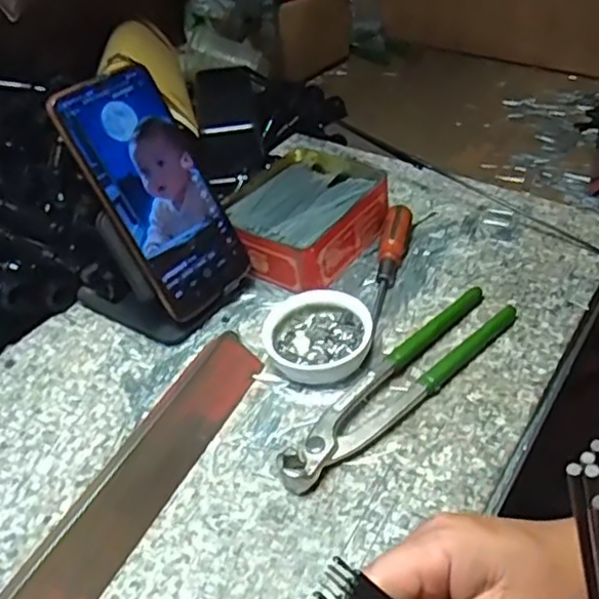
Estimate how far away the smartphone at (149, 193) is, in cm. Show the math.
Edges: (92, 78), (218, 299)
Actual size across the line of sight ≈ 17.5 cm
Apparent size = √((218 - 92)² + (299 - 78)²) = 254 px
Focal length ≈ 680 px
Distance from the camera = focal length · actual size / apparent size = 680 · 17.5 / 254 = 46.9 cm
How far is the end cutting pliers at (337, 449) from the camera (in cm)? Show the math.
Edges: (285, 489), (510, 305)
Actual size across the line of sight ≈ 18.8 cm
Apparent size = √((510 - 285)² + (489 - 305)²) = 291 px
Distance from the camera = focal length · actual size / apparent size = 680 · 18.8 / 291 = 43.9 cm
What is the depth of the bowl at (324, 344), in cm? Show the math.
Edges: (260, 335), (373, 335)
Actual size across the line of sight ≈ 7.6 cm
Apparent size = 373 - 260 = 113 px
Distance from the camera = focal length · actual size / apparent size = 680 · 7.6 / 113 = 45.7 cm
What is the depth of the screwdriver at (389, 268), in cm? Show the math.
Edges: (407, 206), (374, 335)
Actual size across the line of sight ≈ 10.1 cm
Apparent size = √((407 - 374)² + (335 - 206)²) = 133 px
Distance from the camera = focal length · actual size / apparent size = 680 · 10.1 / 133 = 51.6 cm
